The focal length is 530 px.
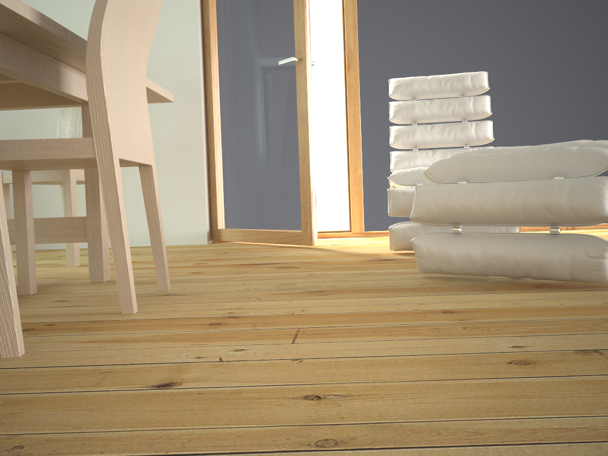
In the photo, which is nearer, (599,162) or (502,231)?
(599,162)

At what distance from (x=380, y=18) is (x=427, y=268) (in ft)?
7.51

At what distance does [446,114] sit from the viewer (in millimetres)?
2992

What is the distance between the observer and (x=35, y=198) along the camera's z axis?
3365 mm

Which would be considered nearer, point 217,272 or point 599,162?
point 599,162

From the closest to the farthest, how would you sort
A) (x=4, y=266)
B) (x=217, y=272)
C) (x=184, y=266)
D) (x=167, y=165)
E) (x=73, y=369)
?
(x=73, y=369) < (x=4, y=266) < (x=217, y=272) < (x=184, y=266) < (x=167, y=165)

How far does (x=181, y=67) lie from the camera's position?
131 inches

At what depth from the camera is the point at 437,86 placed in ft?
10.0

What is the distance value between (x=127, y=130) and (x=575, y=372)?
1174 mm

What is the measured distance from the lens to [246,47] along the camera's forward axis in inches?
124

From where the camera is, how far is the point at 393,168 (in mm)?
2958

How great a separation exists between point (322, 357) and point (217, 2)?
117 inches

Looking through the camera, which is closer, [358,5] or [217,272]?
[217,272]

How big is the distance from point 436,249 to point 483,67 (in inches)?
88.0

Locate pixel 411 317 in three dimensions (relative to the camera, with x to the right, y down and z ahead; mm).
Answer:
(236, 232, 1154)

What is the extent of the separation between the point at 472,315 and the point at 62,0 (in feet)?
10.8

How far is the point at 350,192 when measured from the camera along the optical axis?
3.51m

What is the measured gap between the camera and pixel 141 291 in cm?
163

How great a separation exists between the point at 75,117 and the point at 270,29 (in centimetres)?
117

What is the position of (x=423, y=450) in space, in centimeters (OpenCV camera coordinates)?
(13, 25, 56)

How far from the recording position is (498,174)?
1630 millimetres

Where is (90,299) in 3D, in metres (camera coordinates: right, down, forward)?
(-0.62, 0.25, 1.52)

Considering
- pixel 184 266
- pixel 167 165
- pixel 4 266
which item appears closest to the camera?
pixel 4 266
